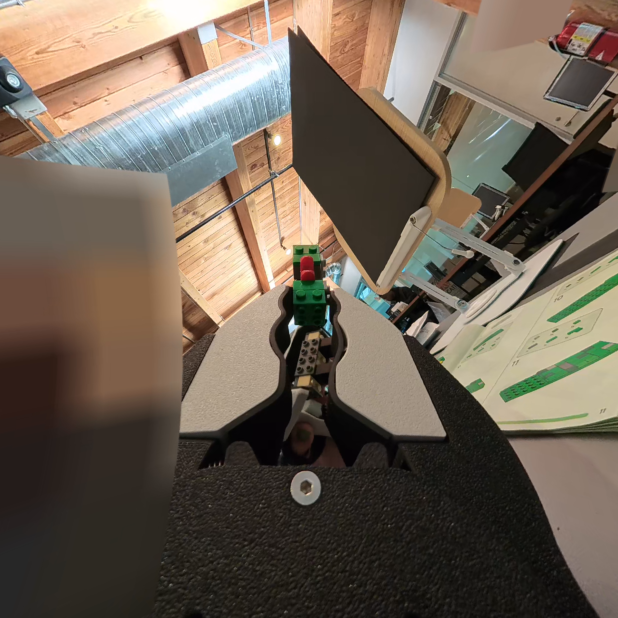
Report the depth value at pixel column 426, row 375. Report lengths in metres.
0.078 metres
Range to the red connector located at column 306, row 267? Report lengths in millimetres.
138 millimetres
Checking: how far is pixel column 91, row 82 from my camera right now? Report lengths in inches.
73.6 inches
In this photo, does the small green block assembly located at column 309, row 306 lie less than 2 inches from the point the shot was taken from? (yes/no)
no
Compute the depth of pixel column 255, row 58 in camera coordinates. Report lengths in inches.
72.4 inches
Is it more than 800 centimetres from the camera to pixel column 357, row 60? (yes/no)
no
